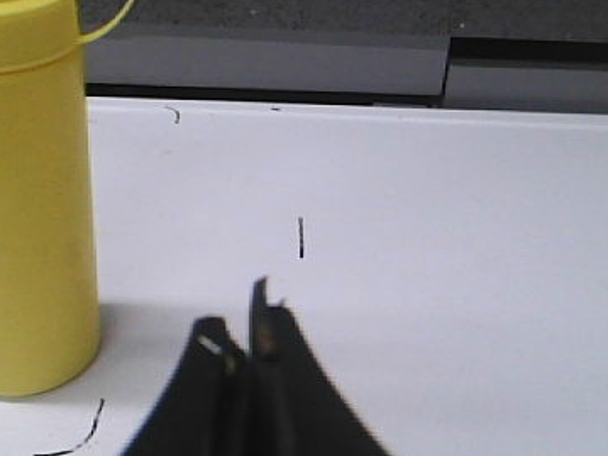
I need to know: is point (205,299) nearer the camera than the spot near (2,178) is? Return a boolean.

False

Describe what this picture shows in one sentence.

A dark gripper points over a white surface with a few black marks on it, and a yellow cylindrical container stands at the left.

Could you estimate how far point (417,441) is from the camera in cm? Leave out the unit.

34.4

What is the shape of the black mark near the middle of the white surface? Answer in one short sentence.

It is a short, straight vertical line.

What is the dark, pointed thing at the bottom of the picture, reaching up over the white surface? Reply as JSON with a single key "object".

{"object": "robot gripper"}

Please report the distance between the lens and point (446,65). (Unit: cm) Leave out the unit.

59.1

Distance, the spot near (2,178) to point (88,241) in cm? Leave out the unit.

5.7

